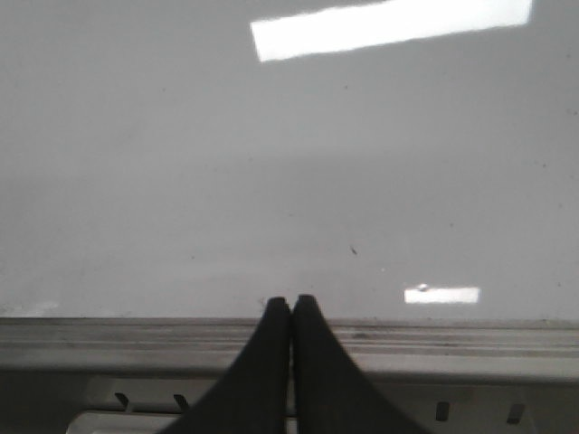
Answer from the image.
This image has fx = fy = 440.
The forward offset of the ledge @ (453, 336) from the gripper's fingertips along the gripper's pointing direction is 3 centimetres.
In this image, the ledge @ (453, 336) sits on the gripper's right.
Aiming the end effector at the ledge @ (453, 336) requires, in the camera image, a move down.
